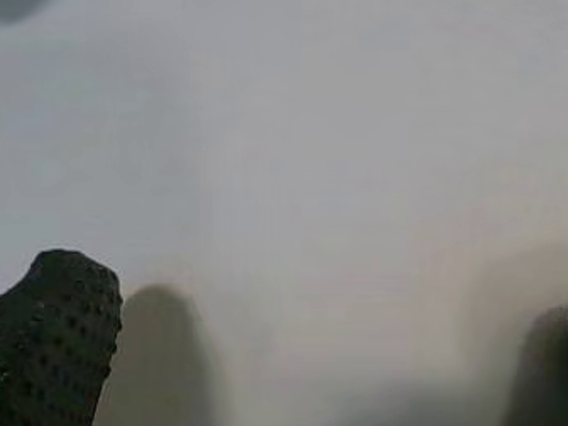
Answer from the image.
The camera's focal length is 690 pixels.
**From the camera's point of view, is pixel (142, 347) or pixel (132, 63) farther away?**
pixel (132, 63)

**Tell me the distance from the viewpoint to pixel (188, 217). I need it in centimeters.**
12

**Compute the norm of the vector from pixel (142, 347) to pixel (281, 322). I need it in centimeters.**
2

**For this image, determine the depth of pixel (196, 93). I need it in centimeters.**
14

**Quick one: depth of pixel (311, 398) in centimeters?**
10

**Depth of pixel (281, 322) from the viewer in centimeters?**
11

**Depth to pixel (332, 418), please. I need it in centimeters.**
10

